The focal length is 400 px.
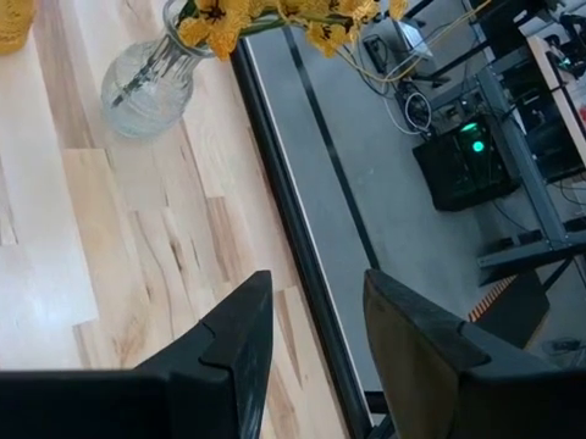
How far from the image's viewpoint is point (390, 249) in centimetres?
216.4

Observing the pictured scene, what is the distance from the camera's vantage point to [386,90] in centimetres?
278.4

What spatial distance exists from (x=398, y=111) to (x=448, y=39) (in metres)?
0.81

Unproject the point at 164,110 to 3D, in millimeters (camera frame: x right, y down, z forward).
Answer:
(-116, -99, 352)

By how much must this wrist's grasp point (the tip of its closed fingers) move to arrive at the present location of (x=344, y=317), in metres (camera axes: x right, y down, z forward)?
(0.221, 0.415, 1.637)

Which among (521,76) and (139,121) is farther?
(521,76)

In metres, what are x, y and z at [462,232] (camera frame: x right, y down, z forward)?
(1.184, 0.090, 2.796)

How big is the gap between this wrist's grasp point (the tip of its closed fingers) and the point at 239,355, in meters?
0.05

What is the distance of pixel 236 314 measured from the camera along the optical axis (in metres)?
0.08

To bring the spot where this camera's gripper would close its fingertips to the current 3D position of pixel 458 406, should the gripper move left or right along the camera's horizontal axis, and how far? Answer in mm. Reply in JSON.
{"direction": "right", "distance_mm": 18}

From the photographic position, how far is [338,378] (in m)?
0.45

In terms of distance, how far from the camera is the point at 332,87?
7.810ft

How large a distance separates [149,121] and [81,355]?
207 millimetres

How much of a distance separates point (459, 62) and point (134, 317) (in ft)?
10.35

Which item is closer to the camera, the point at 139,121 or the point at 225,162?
the point at 139,121

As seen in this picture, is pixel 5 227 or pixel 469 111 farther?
pixel 469 111

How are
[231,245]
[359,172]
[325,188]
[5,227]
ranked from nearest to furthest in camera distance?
[5,227], [231,245], [325,188], [359,172]

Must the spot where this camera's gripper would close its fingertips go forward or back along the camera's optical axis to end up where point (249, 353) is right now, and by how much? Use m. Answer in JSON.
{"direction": "back", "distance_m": 0.041}

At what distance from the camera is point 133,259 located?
345mm

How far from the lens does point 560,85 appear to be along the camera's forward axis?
7.616 feet

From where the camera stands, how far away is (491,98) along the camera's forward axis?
8.454ft

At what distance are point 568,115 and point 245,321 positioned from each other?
2772mm

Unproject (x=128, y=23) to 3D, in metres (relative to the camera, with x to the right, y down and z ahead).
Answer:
(-0.180, -0.214, 0.424)

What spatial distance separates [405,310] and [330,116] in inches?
89.32

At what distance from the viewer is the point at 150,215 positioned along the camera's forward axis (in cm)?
37.0

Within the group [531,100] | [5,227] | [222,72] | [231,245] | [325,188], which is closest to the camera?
[5,227]

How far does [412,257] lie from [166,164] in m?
2.07
